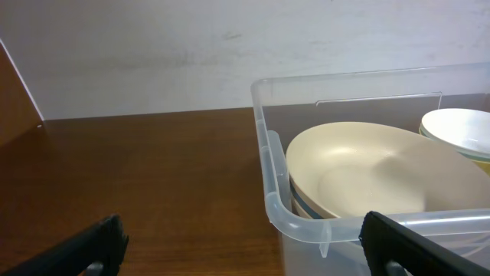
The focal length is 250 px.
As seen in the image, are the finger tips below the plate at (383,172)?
Yes.
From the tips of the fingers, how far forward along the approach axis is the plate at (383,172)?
The fingertips would draw level with the plate at (383,172) after a forward move of 20.5 centimetres.
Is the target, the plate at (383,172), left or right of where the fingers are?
The lateral correction needed for the plate at (383,172) is to the right.
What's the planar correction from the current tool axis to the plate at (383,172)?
The sideways and vertical offset from the gripper's axis to the plate at (383,172) is 18.2 centimetres to the right and 11.3 centimetres down.
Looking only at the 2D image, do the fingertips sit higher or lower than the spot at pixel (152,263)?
In the 2D image, the fingertips appear higher than the spot at pixel (152,263).
